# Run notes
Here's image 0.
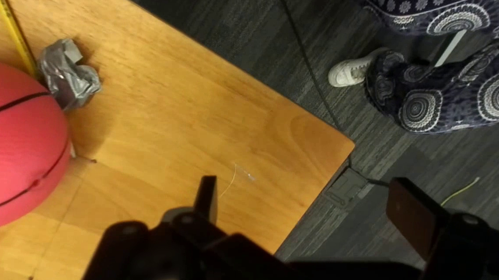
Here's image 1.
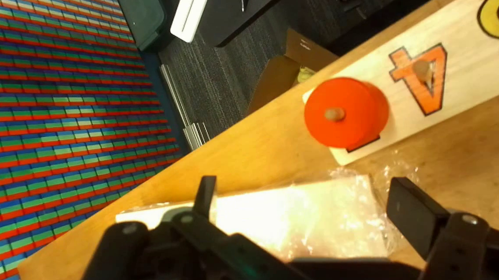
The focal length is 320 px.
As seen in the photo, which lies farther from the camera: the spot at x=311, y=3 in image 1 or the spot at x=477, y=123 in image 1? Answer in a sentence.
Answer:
Between the spot at x=477, y=123 in image 1 and the spot at x=311, y=3 in image 1, the one that lies farther from the camera is the spot at x=311, y=3 in image 1.
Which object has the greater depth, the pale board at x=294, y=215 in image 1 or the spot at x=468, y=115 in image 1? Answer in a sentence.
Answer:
Of the pale board at x=294, y=215 in image 1 and the spot at x=468, y=115 in image 1, the more remote from the camera is the pale board at x=294, y=215 in image 1.
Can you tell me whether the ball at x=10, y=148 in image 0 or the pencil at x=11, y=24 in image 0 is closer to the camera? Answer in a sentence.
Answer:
In the depth comparison of the ball at x=10, y=148 in image 0 and the pencil at x=11, y=24 in image 0, the closer one is the ball.
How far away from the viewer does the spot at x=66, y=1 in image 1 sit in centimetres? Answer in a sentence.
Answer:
The camera is separated from the spot at x=66, y=1 in image 1 by 110.1 cm.
